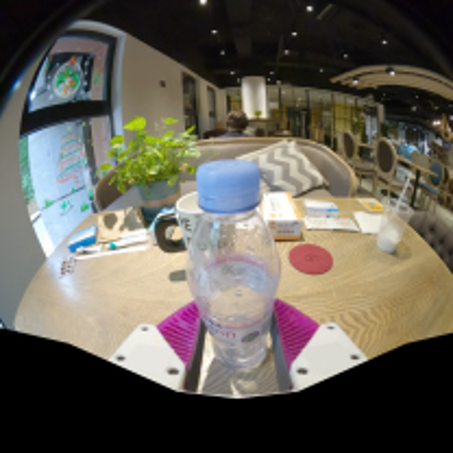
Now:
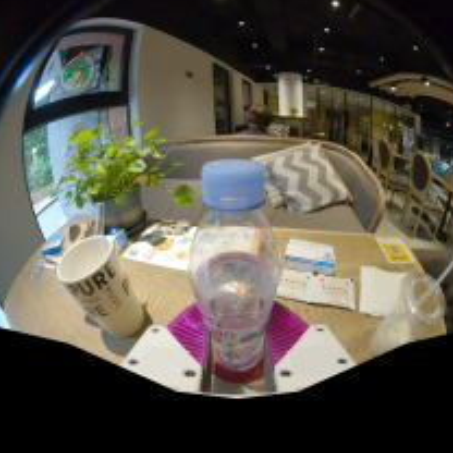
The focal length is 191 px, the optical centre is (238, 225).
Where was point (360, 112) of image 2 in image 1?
[322, 107]
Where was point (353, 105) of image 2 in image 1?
[316, 102]
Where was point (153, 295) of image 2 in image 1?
hidden
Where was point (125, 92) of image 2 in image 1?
[108, 102]
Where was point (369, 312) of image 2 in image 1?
[368, 232]
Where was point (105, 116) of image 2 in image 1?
[90, 126]
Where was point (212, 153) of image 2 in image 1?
[200, 156]
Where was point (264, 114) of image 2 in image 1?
[242, 118]
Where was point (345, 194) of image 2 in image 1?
[321, 180]
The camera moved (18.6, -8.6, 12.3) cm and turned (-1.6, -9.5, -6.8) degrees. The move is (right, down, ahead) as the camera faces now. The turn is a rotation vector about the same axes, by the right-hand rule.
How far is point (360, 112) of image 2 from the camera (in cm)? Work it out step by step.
Same point in image 1: (322, 107)
Lens distortion: too large to triangulate
Depth ≈ 408.6 cm
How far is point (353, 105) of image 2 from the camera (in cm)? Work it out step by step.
Same point in image 1: (316, 102)
Lens distortion: too large to triangulate
Depth ≈ 406.4 cm
